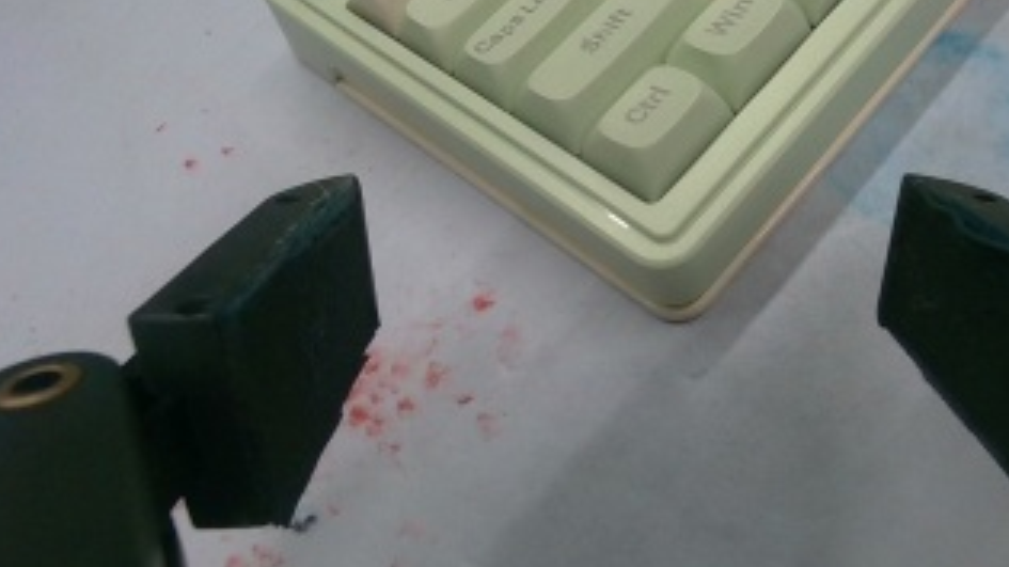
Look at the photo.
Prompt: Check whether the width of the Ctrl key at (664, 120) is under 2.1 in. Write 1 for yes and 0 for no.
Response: 1

